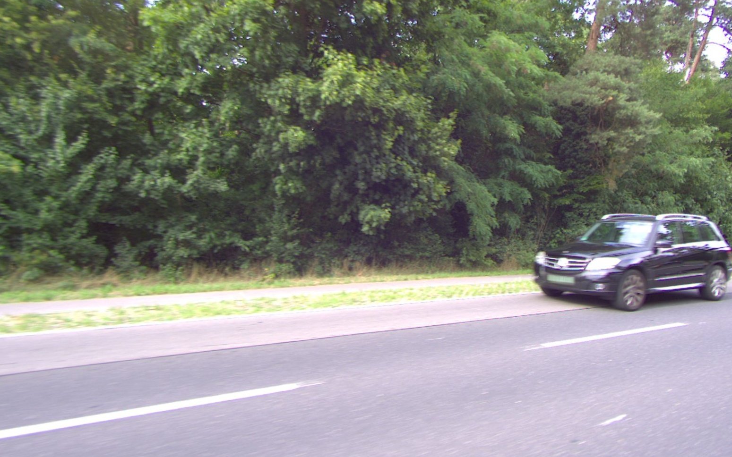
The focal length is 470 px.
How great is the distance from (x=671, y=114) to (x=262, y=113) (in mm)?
23099

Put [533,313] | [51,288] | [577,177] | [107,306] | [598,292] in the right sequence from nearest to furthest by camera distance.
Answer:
[533,313] → [107,306] → [598,292] → [51,288] → [577,177]

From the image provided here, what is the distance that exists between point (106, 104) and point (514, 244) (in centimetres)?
1438

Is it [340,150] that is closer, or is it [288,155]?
[288,155]

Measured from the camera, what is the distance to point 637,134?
17.4 meters

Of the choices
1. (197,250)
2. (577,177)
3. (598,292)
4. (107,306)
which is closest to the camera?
(107,306)

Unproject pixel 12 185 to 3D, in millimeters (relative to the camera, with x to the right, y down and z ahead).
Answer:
(-8059, -951, 10744)

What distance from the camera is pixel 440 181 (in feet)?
47.0

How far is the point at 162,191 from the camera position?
1223cm

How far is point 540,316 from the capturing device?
23.5 feet

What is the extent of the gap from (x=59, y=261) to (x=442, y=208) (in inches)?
465

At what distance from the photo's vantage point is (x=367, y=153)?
12.0m

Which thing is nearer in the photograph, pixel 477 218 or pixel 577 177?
pixel 477 218

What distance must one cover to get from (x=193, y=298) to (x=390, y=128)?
20.6 feet

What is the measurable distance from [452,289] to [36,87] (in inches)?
478

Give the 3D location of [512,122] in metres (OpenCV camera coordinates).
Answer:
(4.74, -3.30, 14.84)

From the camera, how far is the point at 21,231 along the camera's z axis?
1131cm

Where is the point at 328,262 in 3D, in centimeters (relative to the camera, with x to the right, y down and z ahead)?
(-115, 101, 1444)

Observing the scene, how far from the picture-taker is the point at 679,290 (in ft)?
32.9

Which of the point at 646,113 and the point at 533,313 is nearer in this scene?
the point at 533,313

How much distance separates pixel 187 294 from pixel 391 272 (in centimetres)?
657

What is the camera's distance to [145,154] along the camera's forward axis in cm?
1301

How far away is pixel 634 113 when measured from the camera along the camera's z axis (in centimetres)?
1728
